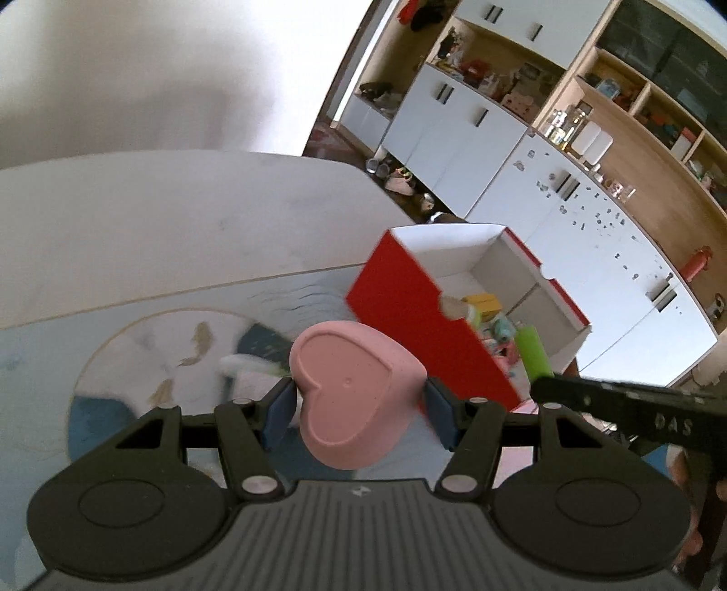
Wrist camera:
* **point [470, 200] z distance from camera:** 206.1 cm
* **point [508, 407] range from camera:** 25.0 cm
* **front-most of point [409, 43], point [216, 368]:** Point [216, 368]
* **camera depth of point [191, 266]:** 32.5 cm
